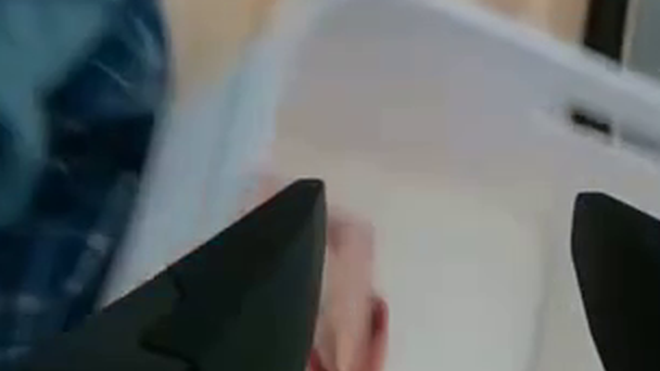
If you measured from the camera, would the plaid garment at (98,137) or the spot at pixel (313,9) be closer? The closer one is the spot at pixel (313,9).
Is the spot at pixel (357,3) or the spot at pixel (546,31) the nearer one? The spot at pixel (357,3), it seems.
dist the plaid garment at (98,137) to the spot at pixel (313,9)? 15.2 cm
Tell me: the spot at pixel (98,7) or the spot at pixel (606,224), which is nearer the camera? The spot at pixel (606,224) is closer to the camera.
